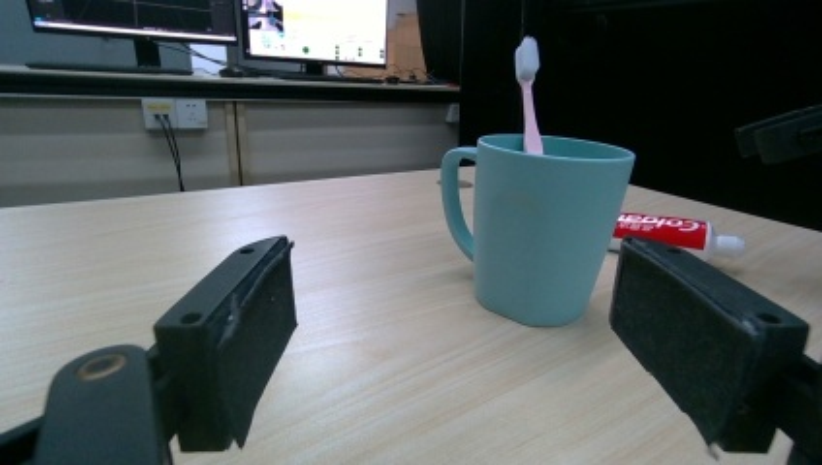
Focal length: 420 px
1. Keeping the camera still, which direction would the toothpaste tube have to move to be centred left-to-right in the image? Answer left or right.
left
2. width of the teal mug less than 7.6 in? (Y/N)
Y
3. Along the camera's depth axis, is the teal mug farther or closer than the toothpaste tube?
closer
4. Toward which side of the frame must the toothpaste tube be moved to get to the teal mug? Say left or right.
left
